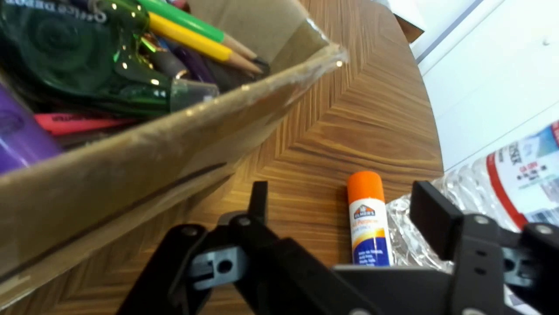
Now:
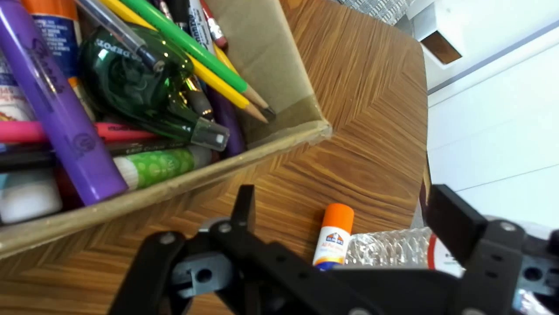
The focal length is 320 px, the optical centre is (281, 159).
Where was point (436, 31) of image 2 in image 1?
[392, 12]
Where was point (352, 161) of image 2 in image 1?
[362, 130]
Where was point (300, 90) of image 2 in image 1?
[292, 17]
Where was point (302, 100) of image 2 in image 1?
[298, 29]
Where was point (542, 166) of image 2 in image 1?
[534, 111]
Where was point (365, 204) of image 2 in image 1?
[390, 173]
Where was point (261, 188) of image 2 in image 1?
[271, 177]
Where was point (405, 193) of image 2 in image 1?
[427, 154]
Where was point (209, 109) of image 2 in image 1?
[184, 70]
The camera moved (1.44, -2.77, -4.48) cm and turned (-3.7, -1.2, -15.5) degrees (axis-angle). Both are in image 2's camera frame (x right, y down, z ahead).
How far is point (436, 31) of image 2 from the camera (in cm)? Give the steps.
In image 1: (392, 12)
Lens distortion: small
Without the rotation = (392, 12) rotated by (3.7, 1.2, 15.5) degrees = (442, 23)
Parallax in y = 23 - 31 = -8 px, too small to triangulate
Estimated depth ≈ 180.4 cm
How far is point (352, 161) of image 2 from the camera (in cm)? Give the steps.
In image 1: (362, 130)
Lens distortion: small
Without the rotation = (362, 130) rotated by (3.7, 1.2, 15.5) degrees = (377, 133)
Parallax in y = 133 - 161 = -28 px
Pixels from centre = 133 - 159 = -26 px
Depth = (focal length · move down - pixels from centre · move ahead) / parallax = (320 · (-2.77) - (-26) · (-4.48)) / (-28) = (-886.4 - 116.48) / (-28) = -1002.88 / (-28) = 35.8 cm
